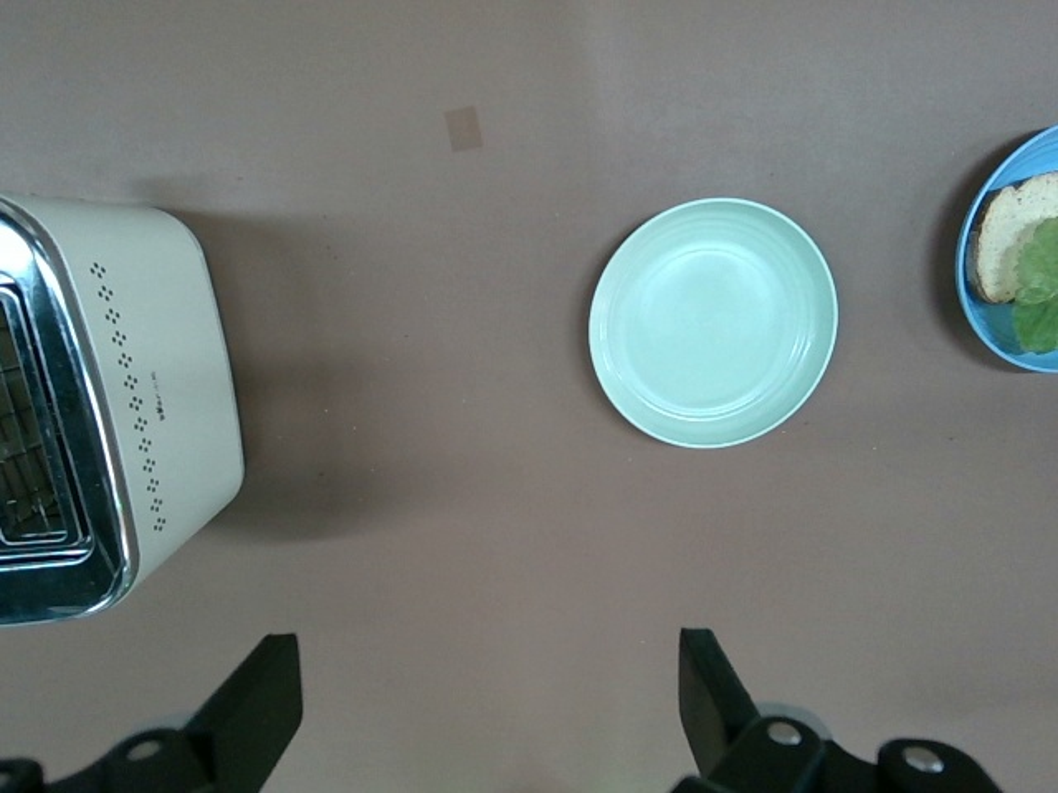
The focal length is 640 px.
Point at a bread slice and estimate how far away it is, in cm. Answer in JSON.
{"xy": [1019, 207], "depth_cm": 49.9}
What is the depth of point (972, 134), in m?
0.499
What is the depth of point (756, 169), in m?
0.501
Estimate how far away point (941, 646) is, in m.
0.613
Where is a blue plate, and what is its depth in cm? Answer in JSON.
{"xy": [979, 309], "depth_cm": 52.4}
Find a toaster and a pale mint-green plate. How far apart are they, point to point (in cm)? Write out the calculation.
Toaster: pixel (119, 417), depth ≈ 36.8 cm
Pale mint-green plate: pixel (714, 306), depth ≈ 52.0 cm
Gap in the image plane ≈ 39.6 cm
Depth gap = 52.0 - 36.8 = 15.2 cm
Total distance = √(gap in the image plane² + depth gap²) = √(39.6² + 15.2²) = 42.4 cm
